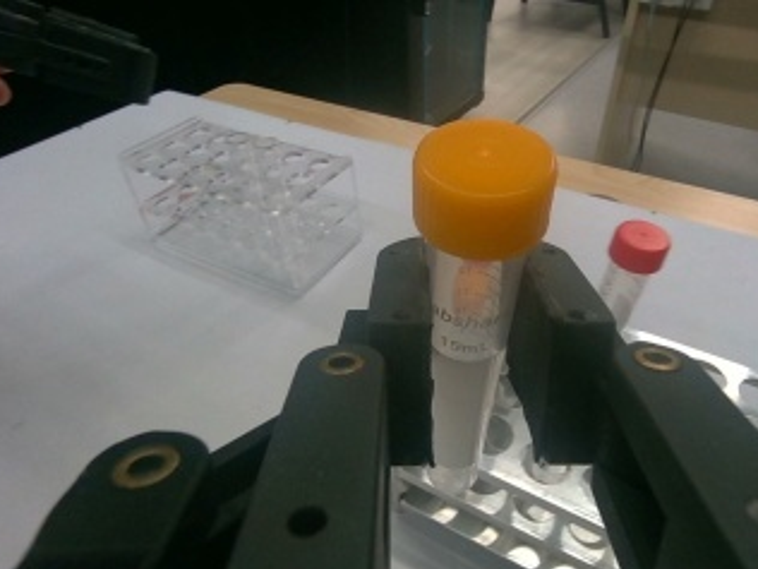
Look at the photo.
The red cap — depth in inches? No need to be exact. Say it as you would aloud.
Eight inches.

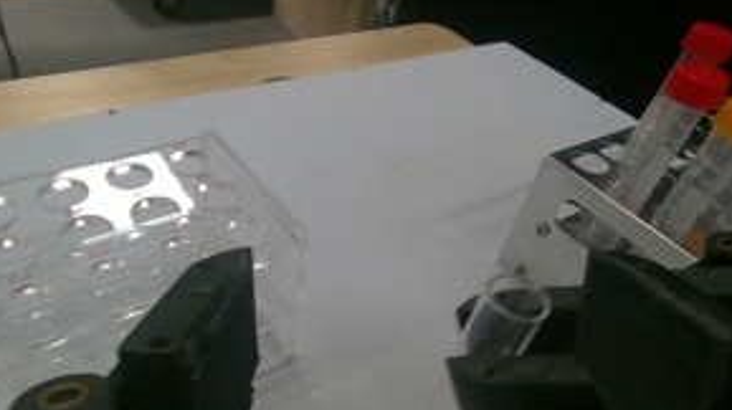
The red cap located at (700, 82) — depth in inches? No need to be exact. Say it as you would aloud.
Eight inches.

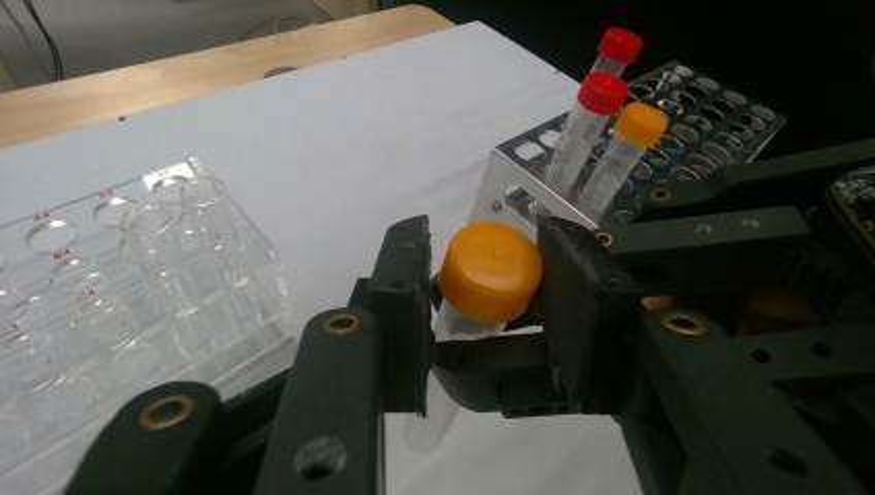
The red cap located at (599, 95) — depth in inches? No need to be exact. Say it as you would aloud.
Eight inches.

